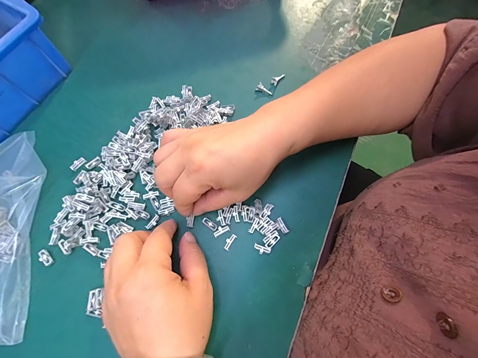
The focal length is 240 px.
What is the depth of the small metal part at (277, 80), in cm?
29.8
